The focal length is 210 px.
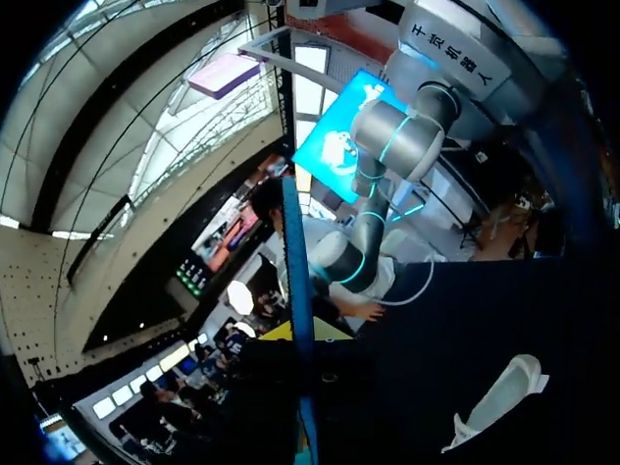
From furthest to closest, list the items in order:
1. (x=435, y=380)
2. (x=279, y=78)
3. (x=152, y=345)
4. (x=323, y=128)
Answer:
(x=152, y=345) > (x=279, y=78) > (x=323, y=128) > (x=435, y=380)

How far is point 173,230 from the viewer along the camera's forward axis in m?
5.079

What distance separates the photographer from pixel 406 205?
2.424 metres

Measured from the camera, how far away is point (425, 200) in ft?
8.188

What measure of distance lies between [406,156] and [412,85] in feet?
1.003

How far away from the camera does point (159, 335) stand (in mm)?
5016

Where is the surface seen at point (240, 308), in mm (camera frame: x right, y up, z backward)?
(-1965, -2150, -5388)

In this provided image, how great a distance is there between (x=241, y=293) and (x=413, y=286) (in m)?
5.398

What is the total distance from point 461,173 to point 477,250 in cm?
71.5

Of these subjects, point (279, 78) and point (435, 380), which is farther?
point (279, 78)

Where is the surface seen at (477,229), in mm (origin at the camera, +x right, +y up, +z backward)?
(1698, 49, -1605)

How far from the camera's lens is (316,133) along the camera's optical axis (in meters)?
1.570

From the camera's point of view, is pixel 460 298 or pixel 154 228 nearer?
pixel 460 298

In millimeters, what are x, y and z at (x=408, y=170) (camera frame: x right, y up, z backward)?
(189, 121, -354)

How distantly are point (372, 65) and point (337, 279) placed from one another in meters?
2.458

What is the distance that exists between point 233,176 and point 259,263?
2.815 meters

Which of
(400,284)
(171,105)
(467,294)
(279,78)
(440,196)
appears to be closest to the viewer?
(467,294)

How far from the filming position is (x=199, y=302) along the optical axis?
577.0 cm

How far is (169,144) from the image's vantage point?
3842mm

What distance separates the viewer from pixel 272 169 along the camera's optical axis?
20.908 ft

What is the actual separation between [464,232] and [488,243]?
14.41 inches

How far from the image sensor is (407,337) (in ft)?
1.951

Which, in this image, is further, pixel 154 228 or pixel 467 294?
pixel 154 228
